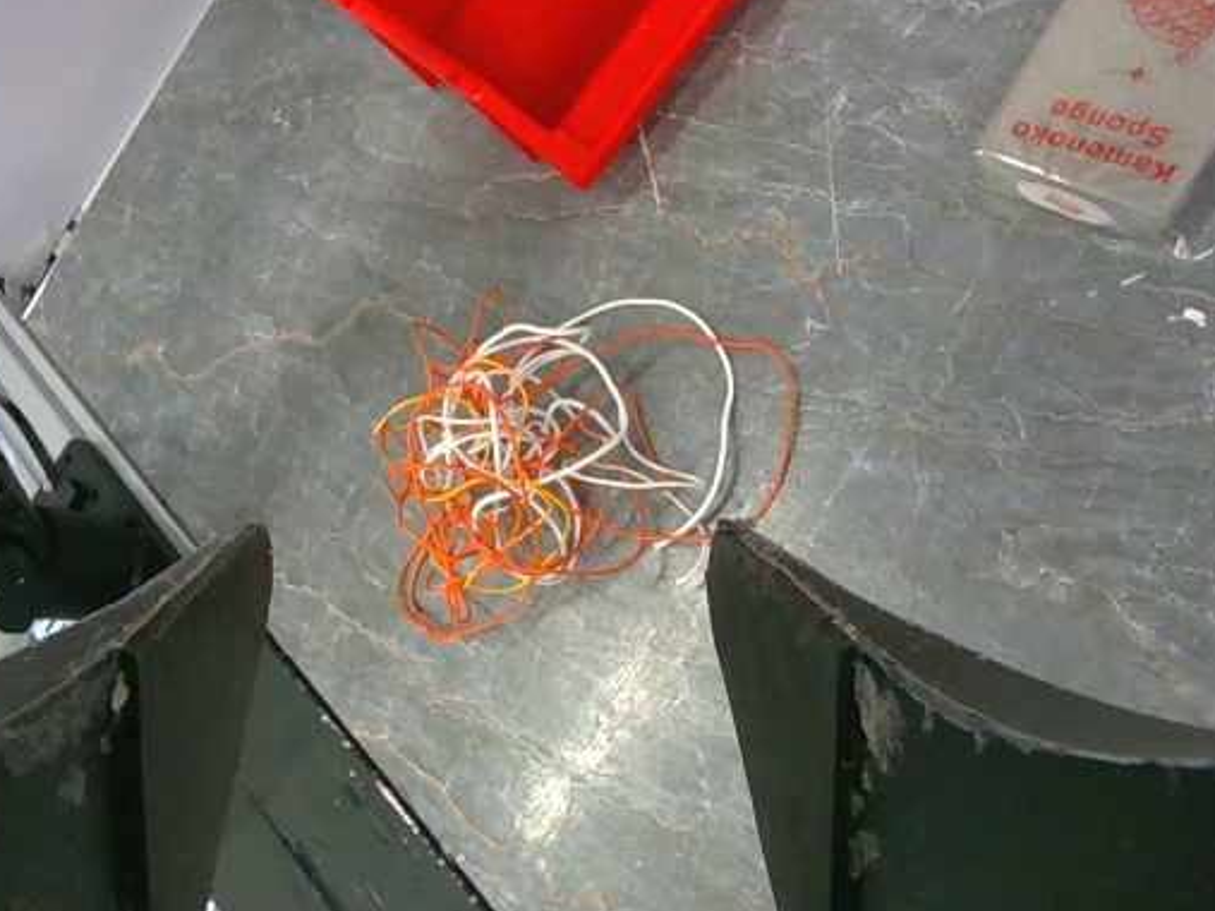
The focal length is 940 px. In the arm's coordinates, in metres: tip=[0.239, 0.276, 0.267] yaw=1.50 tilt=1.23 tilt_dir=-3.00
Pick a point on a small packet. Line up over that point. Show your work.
Small packet: pixel (1151, 61)
Spot straight below the gripper: (818, 641)
Error right in the image: about 0.139 m
Error up in the image: about 0.187 m
Image right, in the arm's axes = (cos(yaw), sin(yaw)) = (cos(1.50), sin(1.50)) = (0.071, 0.997)
Image up, in the arm's axes = (-sin(yaw), cos(yaw)) = (-0.997, 0.071)
Move = error right * image right + error up * image up = 0.139 * (0.071, 0.997) + 0.187 * (-0.997, 0.071) = (-0.177, 0.152) m
Goal = tip + move = (0.239, 0.276) + (-0.177, 0.152) = (0.062, 0.428) m
Distance to move = sqrt((-0.177)^2 + 0.152^2) = 0.233 m
Lined up already (within 0.02 m)? 0.233 >= 0.02, so no
